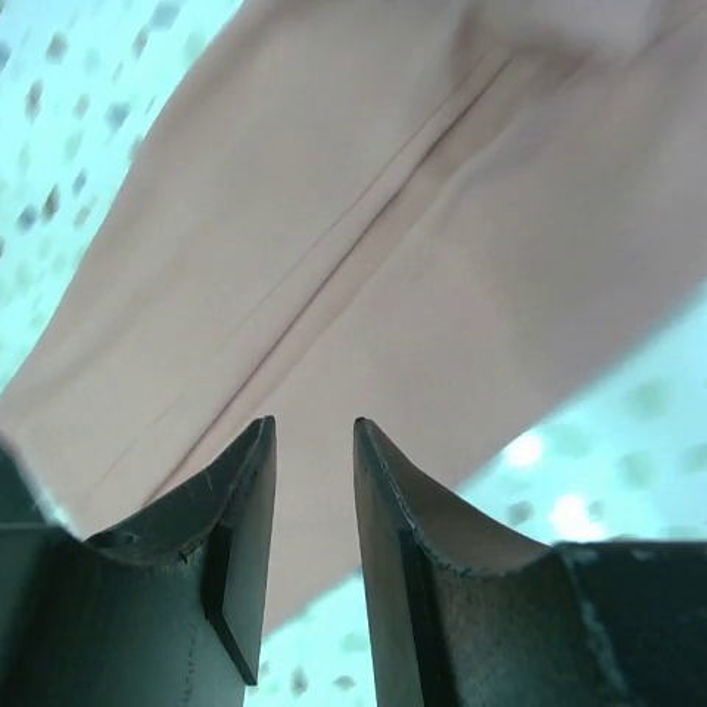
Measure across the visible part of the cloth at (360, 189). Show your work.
Real size ~ 23.0 cm
Opposite edges: (225, 29), (546, 411)
Size in the image = sqrt((546 - 225)**2 + (411 - 29)**2) = 499 px
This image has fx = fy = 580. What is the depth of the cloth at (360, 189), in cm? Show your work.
Depth = focal length * real size / size in the image = 580 * 23.0 / 499 = 26.7 cm
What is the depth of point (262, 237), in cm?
28.6
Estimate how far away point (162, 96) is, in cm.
30.4
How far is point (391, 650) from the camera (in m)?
0.079
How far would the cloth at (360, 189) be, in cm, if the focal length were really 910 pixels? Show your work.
Depth = focal length * real size / size in the image = 910 * 23.0 / 499 = 41.9 cm
